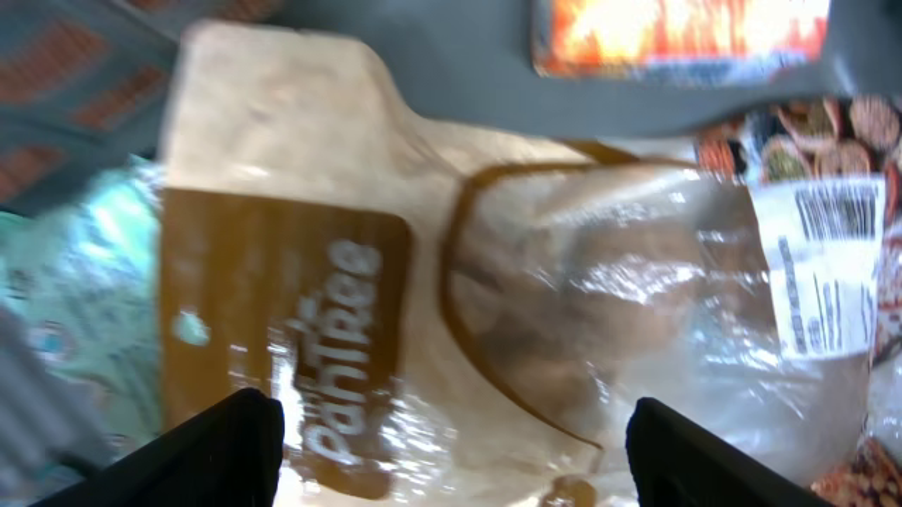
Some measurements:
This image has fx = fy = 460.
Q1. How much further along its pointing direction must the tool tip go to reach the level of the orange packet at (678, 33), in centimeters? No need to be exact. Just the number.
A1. 7

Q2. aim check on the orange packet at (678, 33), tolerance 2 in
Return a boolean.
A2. false

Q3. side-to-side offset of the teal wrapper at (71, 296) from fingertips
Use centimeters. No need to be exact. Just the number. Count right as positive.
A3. -10

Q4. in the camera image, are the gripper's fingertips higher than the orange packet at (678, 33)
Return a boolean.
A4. false

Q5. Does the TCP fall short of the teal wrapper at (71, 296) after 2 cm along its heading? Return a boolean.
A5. true

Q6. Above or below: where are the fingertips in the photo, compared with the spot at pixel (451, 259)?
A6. below

